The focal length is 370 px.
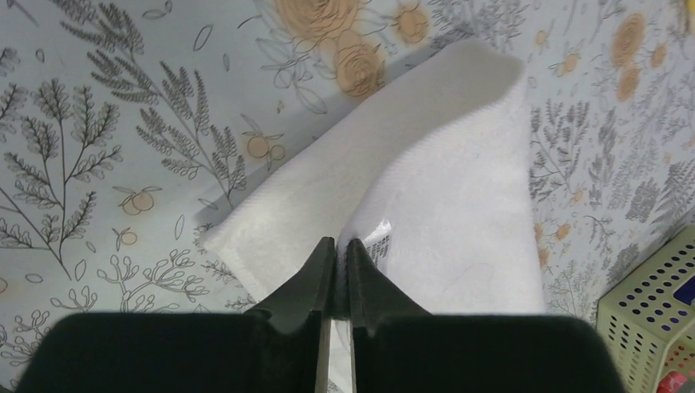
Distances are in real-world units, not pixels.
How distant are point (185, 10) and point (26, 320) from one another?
16.0cm

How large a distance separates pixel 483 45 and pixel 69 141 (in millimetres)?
219

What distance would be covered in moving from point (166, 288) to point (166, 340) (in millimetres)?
185

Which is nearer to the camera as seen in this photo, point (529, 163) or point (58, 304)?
point (58, 304)

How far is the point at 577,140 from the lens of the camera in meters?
0.311

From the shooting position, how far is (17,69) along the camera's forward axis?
134mm

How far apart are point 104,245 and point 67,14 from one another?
9.9 cm

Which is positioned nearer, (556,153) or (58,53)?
(58,53)

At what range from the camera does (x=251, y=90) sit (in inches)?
6.88

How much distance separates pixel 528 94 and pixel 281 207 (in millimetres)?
193

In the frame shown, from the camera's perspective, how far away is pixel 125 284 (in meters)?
0.184

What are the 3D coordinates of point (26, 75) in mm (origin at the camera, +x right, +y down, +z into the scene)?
(-120, -45, 136)

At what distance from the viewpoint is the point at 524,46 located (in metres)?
0.241

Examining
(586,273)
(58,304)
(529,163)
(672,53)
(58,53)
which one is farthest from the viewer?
(586,273)

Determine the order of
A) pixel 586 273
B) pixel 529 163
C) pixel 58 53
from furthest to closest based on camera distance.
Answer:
pixel 586 273, pixel 529 163, pixel 58 53

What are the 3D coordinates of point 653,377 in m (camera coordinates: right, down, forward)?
(0.380, 0.225, 0.451)

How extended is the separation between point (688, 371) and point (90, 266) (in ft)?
2.799

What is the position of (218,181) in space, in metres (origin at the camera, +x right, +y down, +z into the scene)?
(-0.065, -0.008, 0.185)

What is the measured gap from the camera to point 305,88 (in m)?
0.186

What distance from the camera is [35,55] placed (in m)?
0.135

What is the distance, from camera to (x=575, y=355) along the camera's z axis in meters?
0.032

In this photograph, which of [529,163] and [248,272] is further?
[529,163]

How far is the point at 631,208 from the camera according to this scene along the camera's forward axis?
41.1cm
